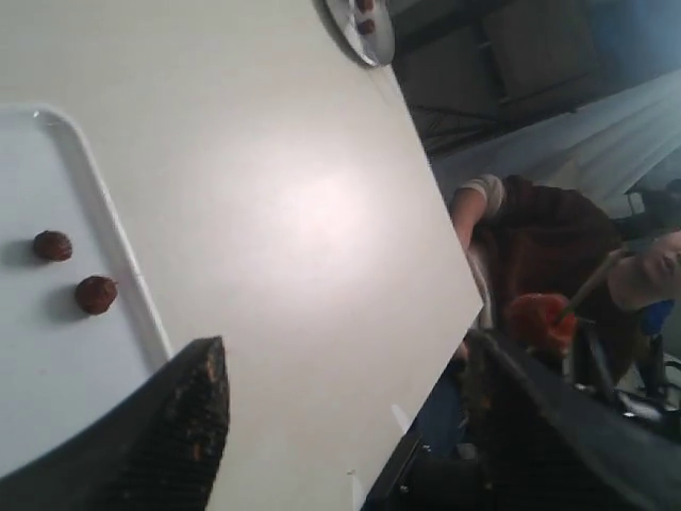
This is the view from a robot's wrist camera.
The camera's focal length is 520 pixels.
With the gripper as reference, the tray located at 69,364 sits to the left.
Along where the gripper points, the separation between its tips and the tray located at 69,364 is 0.210 meters.
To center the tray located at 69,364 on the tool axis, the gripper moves 0.187 meters left and 0.143 meters down.
